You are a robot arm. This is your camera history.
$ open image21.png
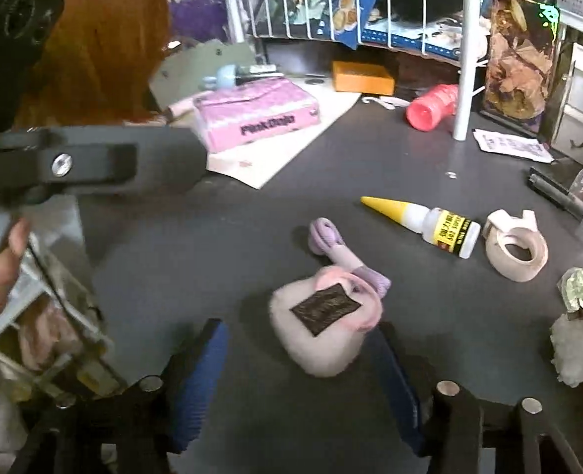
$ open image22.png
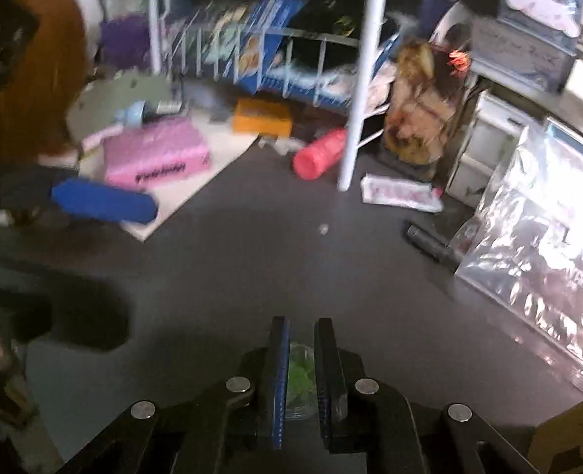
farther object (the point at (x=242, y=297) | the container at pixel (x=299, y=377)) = point at (x=242, y=297)
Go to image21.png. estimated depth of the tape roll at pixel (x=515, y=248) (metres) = 0.154
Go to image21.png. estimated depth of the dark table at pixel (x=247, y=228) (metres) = 0.199
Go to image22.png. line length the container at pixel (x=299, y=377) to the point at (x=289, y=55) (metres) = 0.275
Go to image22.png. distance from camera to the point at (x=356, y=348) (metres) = 0.178
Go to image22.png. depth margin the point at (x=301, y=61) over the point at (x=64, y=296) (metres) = 0.076
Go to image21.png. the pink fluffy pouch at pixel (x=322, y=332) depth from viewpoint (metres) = 0.123
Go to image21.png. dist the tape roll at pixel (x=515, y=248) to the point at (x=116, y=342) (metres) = 0.250
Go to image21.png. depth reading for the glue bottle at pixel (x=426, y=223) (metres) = 0.162
